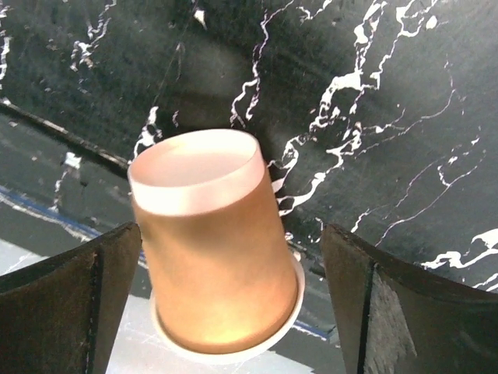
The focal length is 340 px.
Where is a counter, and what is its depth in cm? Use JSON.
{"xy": [422, 116], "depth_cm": 16.5}
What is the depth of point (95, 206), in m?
0.234
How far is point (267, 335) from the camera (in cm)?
16.1
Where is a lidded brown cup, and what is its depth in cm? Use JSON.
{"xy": [207, 288], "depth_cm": 14.8}
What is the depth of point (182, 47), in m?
0.158
